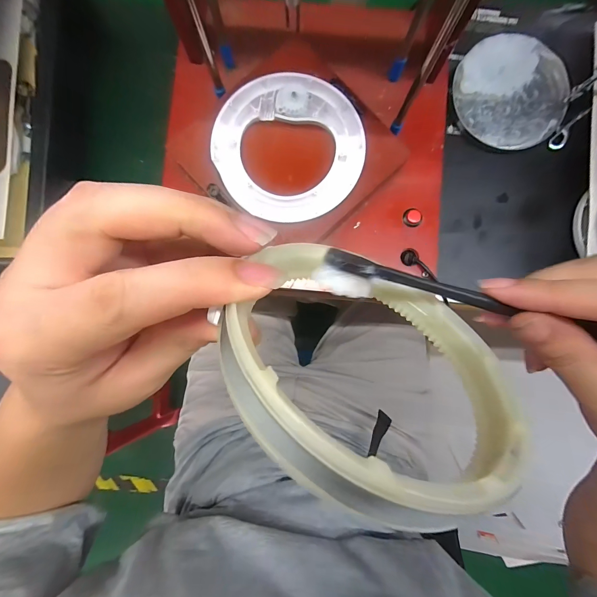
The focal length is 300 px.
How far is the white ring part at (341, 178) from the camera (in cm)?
26.7
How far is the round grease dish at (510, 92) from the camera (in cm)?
34.6
